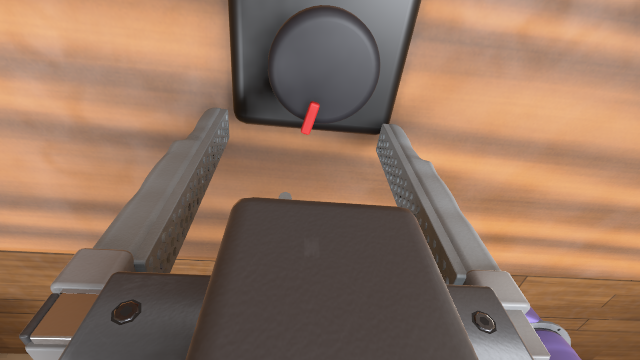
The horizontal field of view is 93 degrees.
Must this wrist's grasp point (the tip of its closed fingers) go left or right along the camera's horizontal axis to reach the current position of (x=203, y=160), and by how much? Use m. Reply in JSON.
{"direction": "left", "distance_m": 0.038}

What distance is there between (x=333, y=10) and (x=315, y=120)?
4.1 cm

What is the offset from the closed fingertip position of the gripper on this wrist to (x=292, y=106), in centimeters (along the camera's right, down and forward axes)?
(-0.3, -0.3, -4.2)

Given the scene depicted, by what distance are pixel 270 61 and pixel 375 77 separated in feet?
0.133

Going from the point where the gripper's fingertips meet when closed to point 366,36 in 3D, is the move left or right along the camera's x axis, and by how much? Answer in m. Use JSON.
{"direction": "right", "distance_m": 0.025}

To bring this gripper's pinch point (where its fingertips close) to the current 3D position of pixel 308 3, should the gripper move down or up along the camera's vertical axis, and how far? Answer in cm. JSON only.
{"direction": "up", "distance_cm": 5.2}

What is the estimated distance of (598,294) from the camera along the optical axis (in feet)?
5.939

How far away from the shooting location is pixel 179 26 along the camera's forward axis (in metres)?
0.149

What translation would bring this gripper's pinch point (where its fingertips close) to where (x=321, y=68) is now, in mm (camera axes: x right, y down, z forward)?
(8, -15, -51)

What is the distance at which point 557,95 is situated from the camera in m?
0.176

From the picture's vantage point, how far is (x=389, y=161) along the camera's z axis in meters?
0.148

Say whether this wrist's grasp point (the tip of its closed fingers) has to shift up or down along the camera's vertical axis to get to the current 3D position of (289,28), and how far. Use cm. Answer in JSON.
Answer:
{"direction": "up", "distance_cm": 2.7}

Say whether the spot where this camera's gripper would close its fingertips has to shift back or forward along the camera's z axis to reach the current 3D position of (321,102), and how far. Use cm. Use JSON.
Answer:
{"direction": "back", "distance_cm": 4.3}

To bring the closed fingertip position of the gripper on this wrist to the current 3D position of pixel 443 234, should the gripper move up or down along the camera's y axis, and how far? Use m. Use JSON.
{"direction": "down", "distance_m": 0.044}

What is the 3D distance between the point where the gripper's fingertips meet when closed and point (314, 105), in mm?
47

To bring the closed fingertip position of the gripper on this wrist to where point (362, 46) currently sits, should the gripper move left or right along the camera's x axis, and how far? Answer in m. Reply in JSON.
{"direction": "right", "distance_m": 0.023}

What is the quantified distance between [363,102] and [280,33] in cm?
4.1

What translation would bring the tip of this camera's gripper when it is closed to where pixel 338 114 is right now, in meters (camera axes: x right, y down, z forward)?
(0.015, 0.000, -0.040)

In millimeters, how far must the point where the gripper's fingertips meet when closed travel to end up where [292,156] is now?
30

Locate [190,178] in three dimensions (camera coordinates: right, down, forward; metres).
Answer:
(-0.045, -0.001, 0.106)
